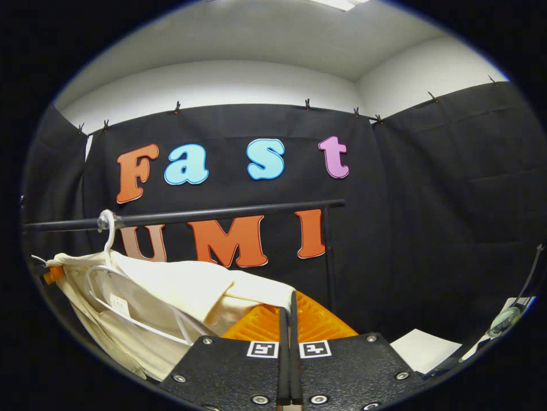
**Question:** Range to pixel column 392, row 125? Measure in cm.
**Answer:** 102

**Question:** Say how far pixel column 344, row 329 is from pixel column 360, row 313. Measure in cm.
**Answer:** 130

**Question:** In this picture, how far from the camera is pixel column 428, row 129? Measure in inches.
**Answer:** 28

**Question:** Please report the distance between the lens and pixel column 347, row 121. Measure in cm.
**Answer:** 109

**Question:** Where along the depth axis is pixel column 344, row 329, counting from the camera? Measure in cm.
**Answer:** 7

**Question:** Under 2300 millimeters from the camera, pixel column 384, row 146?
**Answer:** yes

